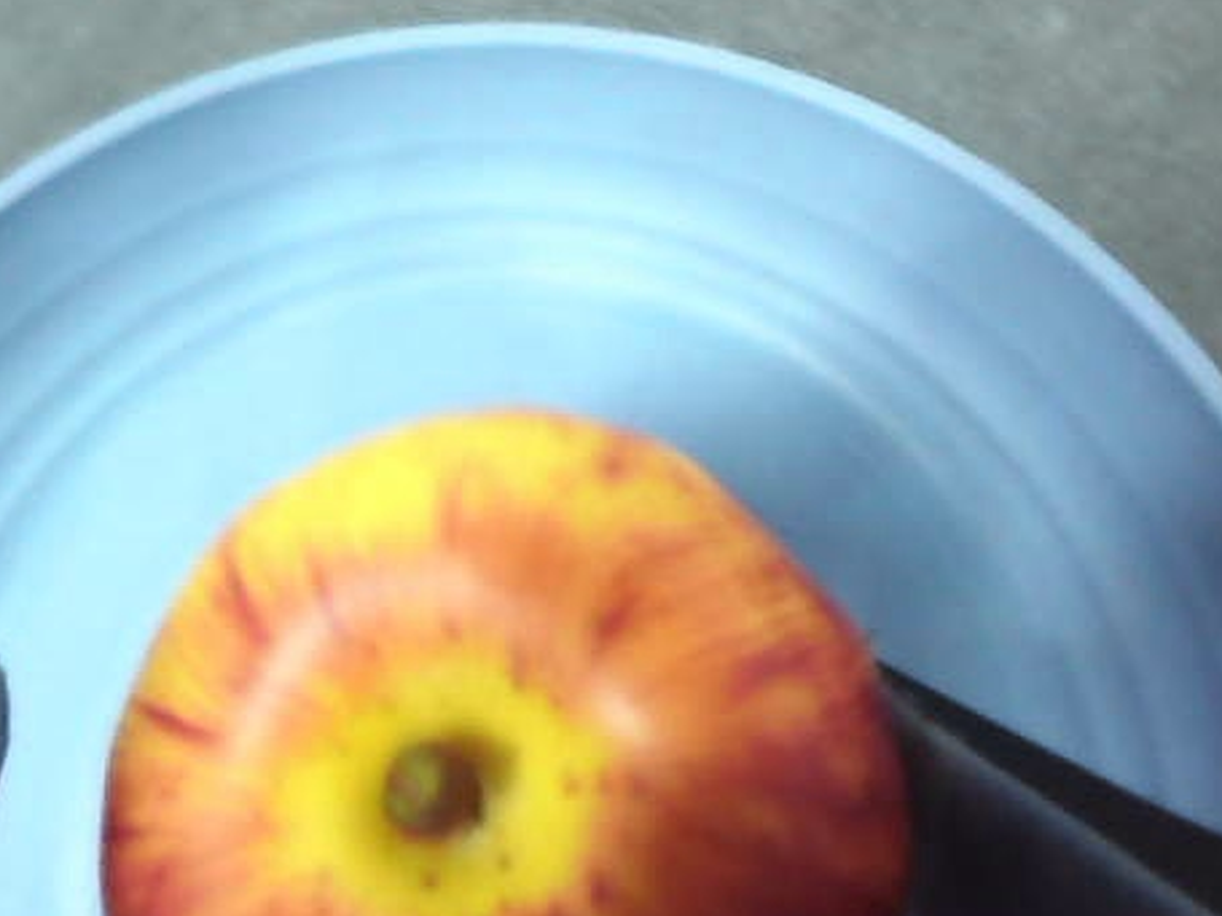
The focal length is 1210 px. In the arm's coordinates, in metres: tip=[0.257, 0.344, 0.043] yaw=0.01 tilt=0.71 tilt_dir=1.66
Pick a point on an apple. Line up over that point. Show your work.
Apple: pixel (498, 753)
Going straight down, the gripper lands at: (439, 686)
Offset right in the image ~ 0.006 m
Offset up in the image ~ -0.010 m
Image right, in the arm's axes = (cos(yaw), sin(yaw)) = (cos(0.01), sin(0.01)) = (1.000, 0.010)
Image up, in the arm's axes = (-sin(yaw), cos(yaw)) = (-0.010, 1.000)
Move = offset right * image right + offset up * image up = 0.006 * (1.000, 0.010) + (-0.010) * (-0.010, 1.000) = (0.006, -0.010) m
New position = tip + move = (0.257, 0.344) + (0.006, -0.010) = (0.263, 0.334) m
Length of the move = sqrt(0.006**2 + (-0.010)**2) = 0.012 m
Already lined up (within 0.02 m)? 0.012 < 0.02, so yes
